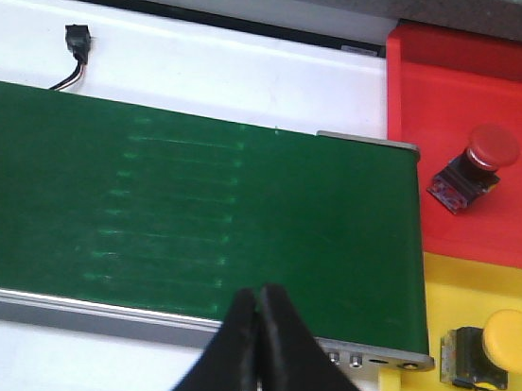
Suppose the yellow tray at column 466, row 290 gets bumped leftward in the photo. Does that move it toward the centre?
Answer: Yes
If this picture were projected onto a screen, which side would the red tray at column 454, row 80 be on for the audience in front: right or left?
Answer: Right
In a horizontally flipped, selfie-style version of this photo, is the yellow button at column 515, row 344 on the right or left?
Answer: Left
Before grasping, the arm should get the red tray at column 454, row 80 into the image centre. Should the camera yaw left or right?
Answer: Right
